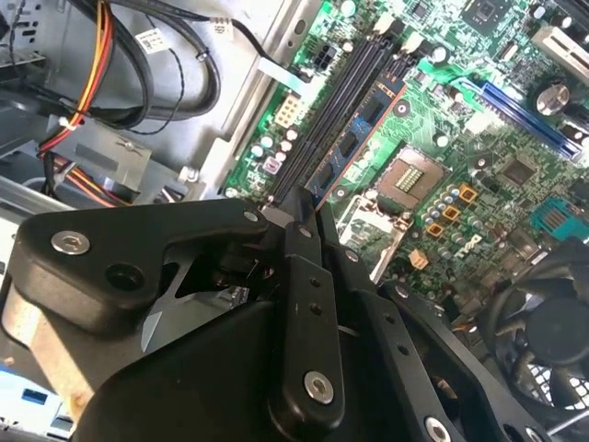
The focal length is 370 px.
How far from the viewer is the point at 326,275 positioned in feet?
0.325

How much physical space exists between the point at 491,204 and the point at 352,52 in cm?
16.2

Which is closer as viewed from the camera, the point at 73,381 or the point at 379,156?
the point at 73,381

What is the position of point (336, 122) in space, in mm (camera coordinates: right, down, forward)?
(29, -67, 249)

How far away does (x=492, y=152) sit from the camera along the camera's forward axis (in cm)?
26.4

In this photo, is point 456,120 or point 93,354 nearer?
point 93,354

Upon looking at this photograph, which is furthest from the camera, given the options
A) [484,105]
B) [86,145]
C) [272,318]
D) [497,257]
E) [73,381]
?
[497,257]

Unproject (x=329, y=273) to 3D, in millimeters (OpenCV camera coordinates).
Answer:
(10, 15, 100)

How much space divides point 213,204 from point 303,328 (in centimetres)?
4.9

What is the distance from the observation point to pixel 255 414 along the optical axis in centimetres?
6.1

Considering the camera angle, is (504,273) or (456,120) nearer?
(456,120)

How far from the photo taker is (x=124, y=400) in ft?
0.175

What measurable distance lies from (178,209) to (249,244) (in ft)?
0.082

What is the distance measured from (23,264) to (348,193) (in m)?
0.240

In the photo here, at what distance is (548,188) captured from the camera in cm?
27.8

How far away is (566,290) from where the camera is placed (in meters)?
0.229

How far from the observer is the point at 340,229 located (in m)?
0.289

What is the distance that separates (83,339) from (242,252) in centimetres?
5.2

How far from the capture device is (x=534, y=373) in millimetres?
223

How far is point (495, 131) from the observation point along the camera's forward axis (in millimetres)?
256

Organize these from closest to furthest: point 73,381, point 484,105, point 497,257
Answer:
point 73,381
point 484,105
point 497,257

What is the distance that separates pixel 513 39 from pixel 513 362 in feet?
0.684

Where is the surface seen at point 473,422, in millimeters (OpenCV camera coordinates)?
(41, 45, 81)
